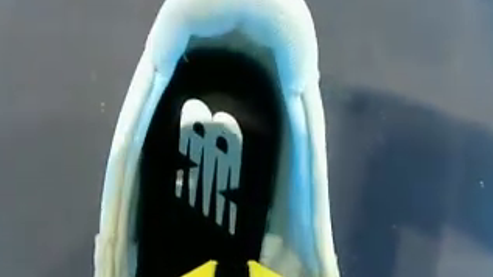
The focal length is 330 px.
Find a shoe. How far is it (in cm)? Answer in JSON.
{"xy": [216, 173], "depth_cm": 14.5}
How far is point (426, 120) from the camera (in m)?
0.21
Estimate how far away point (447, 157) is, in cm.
21.3
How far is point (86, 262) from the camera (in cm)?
17.1
